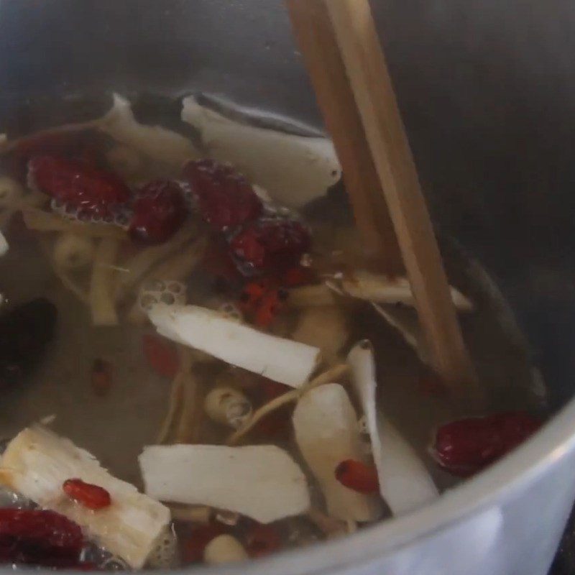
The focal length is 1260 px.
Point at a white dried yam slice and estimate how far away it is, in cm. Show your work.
Position in the image: (389, 443)
Endpoints: (353, 349), (413, 509)
Size in pixels = √((413 - 353)² + (509 - 349)²) = 171 px
True size ≈ 4.7 cm
Depth = focal length × true size / size in pixels = 1260 × 4.7 / 171 = 34.6 cm
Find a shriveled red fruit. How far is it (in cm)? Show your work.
Position in the image: (480, 440)
Endpoints: (434, 457), (537, 420)
Size in pixels = √((537 - 434)² + (457 - 420)²) = 109 px
True size ≈ 3.0 cm
Depth = focal length × true size / size in pixels = 1260 × 3.0 / 109 = 34.7 cm
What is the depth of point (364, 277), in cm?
38.9
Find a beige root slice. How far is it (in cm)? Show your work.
Position in the image: (287, 399)
Endpoints: (226, 441), (345, 364)
Size in pixels = √((345 - 226)² + (441 - 364)²) = 142 px
True size ≈ 4.1 cm
Depth = focal length × true size / size in pixels = 1260 × 4.1 / 142 = 36.4 cm
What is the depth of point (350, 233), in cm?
40.3
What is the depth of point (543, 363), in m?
0.375
